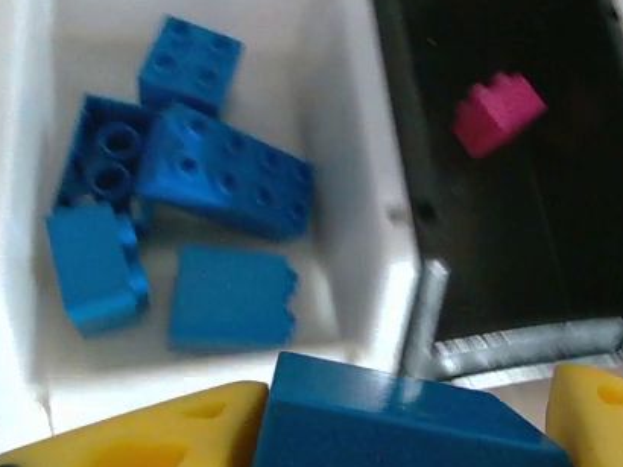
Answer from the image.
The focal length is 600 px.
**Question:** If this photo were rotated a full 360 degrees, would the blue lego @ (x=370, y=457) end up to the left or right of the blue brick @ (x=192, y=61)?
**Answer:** right

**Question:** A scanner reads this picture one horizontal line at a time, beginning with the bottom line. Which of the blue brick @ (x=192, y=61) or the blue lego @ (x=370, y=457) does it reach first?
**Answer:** the blue lego

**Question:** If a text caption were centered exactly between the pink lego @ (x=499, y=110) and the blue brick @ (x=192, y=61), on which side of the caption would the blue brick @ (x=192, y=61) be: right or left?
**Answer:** left

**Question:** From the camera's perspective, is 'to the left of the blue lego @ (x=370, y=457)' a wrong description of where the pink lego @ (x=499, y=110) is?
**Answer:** yes

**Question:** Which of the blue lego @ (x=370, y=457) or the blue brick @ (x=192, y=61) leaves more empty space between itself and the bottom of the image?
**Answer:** the blue brick

